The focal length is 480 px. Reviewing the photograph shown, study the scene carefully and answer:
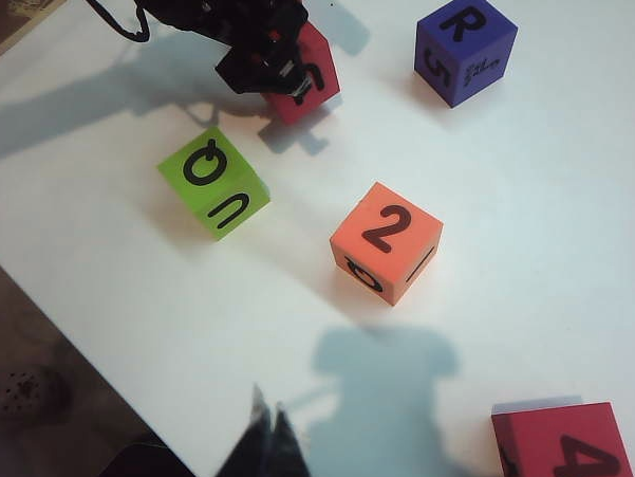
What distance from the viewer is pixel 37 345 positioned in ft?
3.826

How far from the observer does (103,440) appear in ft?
3.583

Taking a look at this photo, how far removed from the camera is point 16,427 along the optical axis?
113.0 cm

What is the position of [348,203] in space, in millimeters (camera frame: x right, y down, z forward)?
(23, -26, 363)

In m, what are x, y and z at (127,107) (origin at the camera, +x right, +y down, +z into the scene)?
(-0.169, -0.116, 0.427)

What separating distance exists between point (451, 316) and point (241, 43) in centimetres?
21.4

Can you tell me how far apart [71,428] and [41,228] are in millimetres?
913

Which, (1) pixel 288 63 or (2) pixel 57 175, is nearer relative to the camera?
(1) pixel 288 63

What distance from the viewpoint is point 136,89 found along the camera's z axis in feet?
1.422

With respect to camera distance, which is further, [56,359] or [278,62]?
[56,359]

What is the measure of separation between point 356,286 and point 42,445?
110.6cm

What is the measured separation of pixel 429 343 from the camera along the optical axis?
0.317 metres

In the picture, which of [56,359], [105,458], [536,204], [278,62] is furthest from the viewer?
[56,359]

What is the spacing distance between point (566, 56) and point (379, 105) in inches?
6.00

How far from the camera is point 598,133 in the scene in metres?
0.356

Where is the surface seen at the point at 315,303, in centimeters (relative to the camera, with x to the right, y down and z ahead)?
(-0.1, 4.5, 33.7)

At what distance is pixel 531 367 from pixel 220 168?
0.788 ft

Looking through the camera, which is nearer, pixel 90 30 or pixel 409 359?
pixel 409 359

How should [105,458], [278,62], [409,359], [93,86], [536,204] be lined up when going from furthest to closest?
[105,458], [93,86], [536,204], [409,359], [278,62]

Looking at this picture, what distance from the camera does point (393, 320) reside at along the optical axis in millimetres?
325

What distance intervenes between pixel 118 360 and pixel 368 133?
0.824ft

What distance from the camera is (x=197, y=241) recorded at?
0.368 metres

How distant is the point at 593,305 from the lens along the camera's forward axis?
0.312 meters
